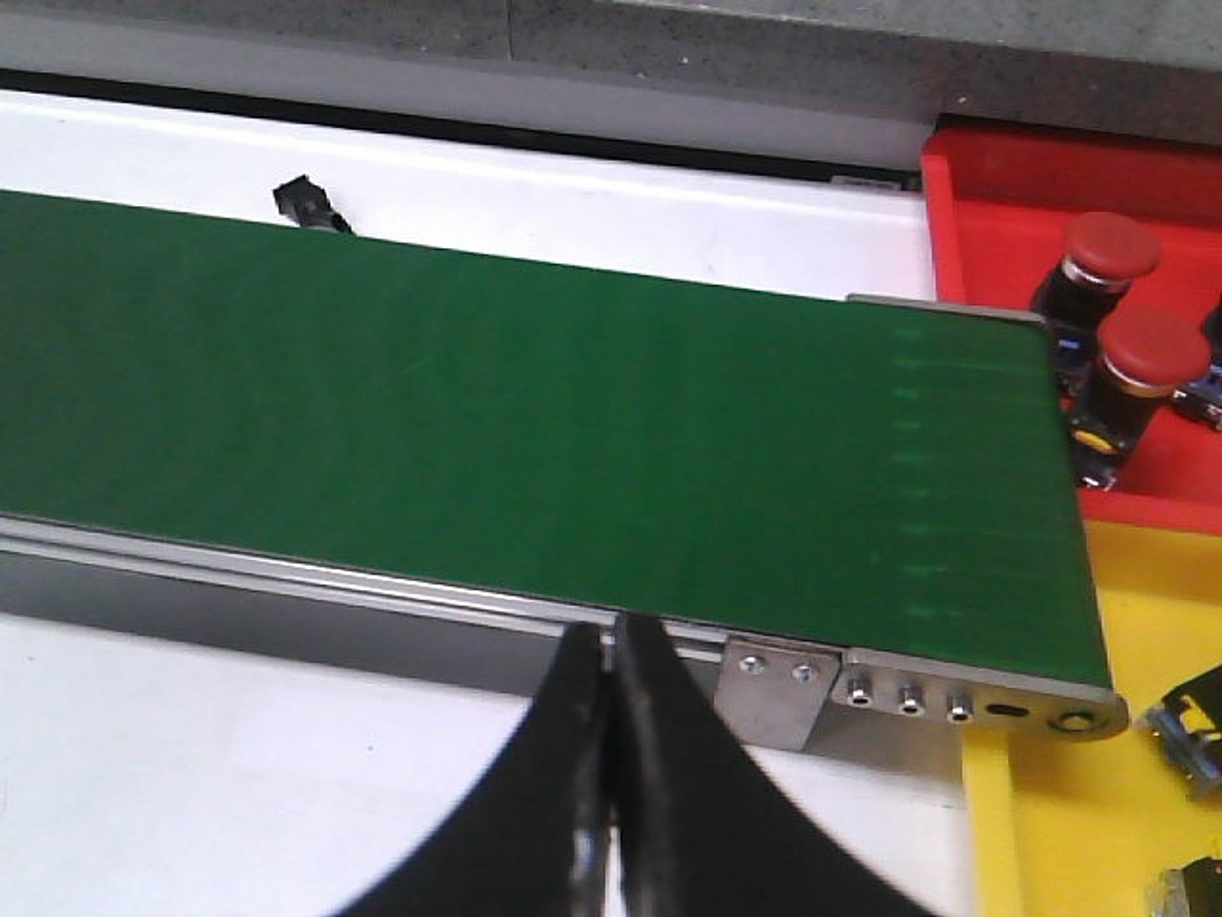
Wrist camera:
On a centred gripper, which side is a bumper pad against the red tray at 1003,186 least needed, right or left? left
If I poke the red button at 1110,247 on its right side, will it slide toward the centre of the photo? yes
